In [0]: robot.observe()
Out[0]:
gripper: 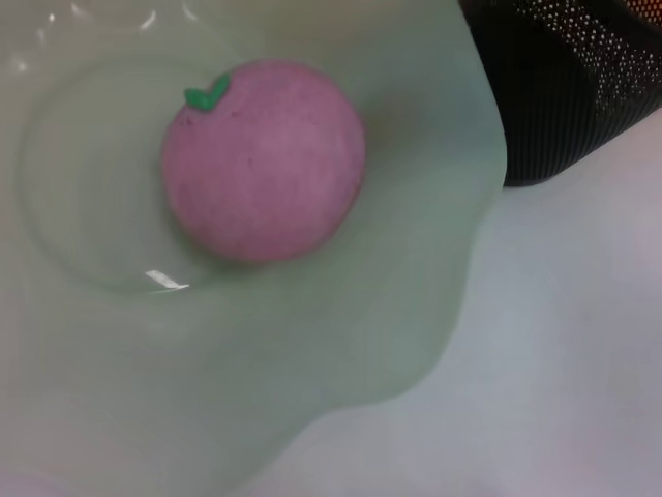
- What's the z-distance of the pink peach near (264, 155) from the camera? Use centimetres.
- 18cm
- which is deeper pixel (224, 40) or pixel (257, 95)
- pixel (224, 40)
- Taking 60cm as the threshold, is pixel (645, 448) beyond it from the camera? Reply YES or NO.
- NO
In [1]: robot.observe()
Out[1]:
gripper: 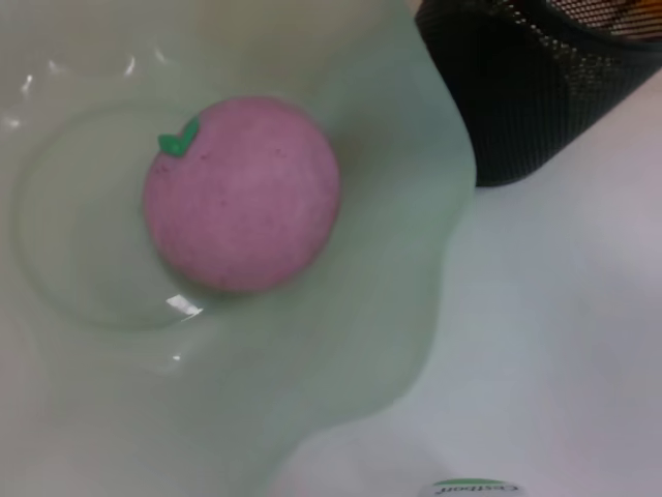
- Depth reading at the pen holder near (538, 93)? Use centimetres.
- 20cm
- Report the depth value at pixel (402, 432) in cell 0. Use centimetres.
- 23cm
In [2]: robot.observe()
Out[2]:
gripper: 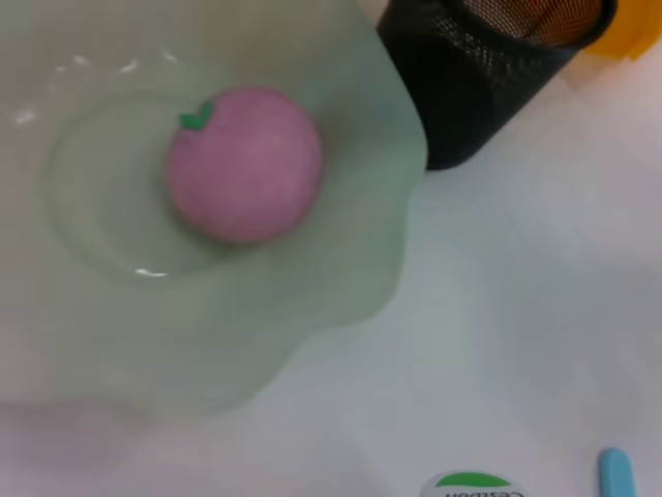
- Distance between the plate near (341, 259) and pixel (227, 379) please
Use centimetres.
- 7cm
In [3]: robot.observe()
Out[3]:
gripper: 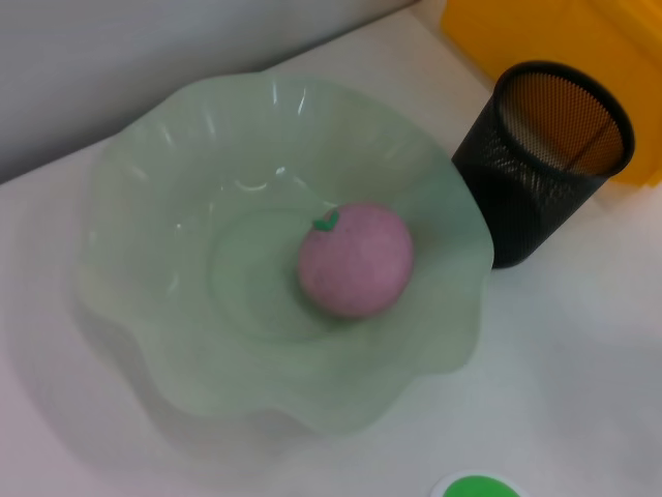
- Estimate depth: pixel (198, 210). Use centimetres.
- 38cm
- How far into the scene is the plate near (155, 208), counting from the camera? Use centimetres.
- 36cm
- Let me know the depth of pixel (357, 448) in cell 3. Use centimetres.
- 34cm
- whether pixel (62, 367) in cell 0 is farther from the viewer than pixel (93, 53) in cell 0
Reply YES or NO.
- NO
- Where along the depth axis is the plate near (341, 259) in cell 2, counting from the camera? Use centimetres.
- 26cm
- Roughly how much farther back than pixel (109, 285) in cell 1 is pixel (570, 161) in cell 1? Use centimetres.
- 4cm
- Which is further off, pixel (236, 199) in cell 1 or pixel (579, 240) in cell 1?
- pixel (579, 240) in cell 1
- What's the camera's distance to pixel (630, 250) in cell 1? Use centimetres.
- 27cm
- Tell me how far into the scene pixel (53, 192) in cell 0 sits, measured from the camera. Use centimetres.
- 22cm
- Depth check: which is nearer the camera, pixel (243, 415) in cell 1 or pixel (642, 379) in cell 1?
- pixel (243, 415) in cell 1
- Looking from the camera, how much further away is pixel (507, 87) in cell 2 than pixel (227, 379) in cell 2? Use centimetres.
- 4cm
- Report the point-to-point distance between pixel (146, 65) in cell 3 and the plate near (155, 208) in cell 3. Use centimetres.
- 10cm
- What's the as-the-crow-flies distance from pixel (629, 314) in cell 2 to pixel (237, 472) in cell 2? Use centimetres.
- 22cm
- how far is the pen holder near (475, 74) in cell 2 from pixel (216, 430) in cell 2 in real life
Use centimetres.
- 18cm
